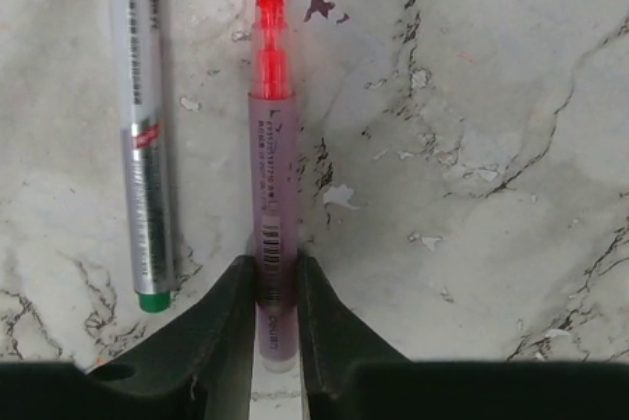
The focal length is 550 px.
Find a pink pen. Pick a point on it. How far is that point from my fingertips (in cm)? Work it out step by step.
Where the fingertips would meet: at (278, 268), depth ≈ 14.9 cm
Pink pen: at (272, 98), depth ≈ 12.2 cm
Ahead = object depth − fingertip depth = 12.2 − 14.9 = -2.7 cm
Right of the fingertips ≈ 0.0 cm
Down from the fingertips ≈ -4.1 cm
Total distance = √(ahead² + right² + down²) = √((-2.7)² + 0.0² + (-4.1)²) = 4.9 cm
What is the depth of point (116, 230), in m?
0.150
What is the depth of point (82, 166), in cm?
14.1
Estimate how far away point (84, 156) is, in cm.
14.0
